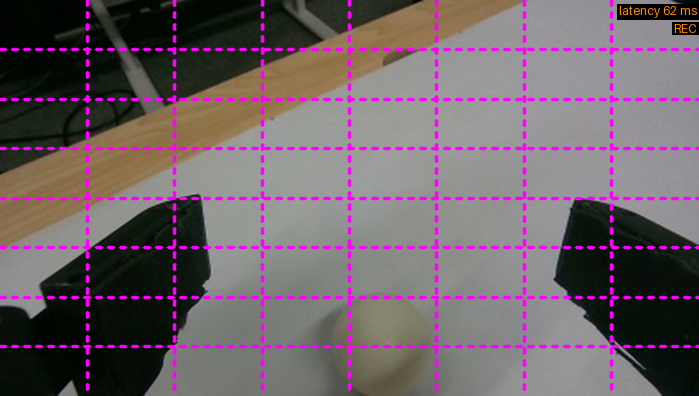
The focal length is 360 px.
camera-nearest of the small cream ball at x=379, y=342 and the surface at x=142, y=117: the small cream ball at x=379, y=342
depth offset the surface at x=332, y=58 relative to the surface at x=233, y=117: 5.1 cm
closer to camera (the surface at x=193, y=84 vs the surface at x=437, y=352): the surface at x=437, y=352
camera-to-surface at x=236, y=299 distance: 17.9 cm
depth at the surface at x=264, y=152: 24.2 cm
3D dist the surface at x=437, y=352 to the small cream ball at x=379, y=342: 4.6 cm
